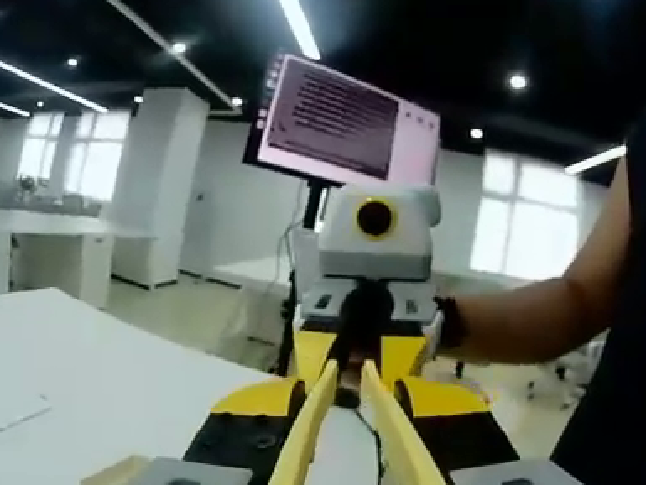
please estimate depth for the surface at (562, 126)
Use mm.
3502

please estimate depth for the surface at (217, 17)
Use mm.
2764

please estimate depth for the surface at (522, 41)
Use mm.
2311

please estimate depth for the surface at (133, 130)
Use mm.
4119

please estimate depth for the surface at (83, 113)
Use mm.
4811

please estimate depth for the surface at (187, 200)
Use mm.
4628

